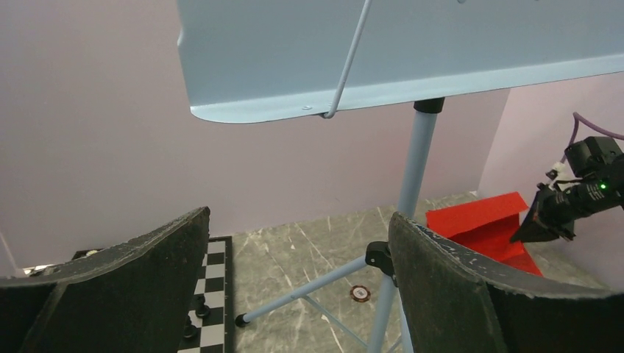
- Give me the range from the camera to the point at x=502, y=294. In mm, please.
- Close to 61 millimetres.
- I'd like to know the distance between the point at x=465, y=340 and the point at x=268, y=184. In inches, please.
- roughly 26.9 inches
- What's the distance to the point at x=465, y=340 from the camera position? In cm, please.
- That's 7.5 centimetres.
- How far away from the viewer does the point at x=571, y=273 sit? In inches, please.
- Maybe 27.3 inches.
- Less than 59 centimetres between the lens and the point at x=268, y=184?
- no
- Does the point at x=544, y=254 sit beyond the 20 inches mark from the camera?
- yes
